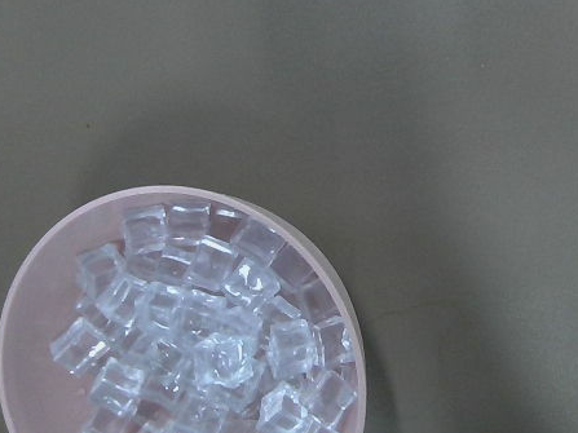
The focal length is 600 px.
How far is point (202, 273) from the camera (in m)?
0.33
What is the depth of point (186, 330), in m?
0.33
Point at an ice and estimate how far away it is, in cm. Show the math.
Pixel: (82, 347)
Opposite edges: (62, 364), (96, 331)
Size in the image = √((96 - 62)² + (364 - 331)²) = 47 px
Physical size ≈ 2.7 cm
Depth = focal length × physical size / size in the image = 600 × 2.7 / 47 = 34.5 cm
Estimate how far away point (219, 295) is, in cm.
33.1
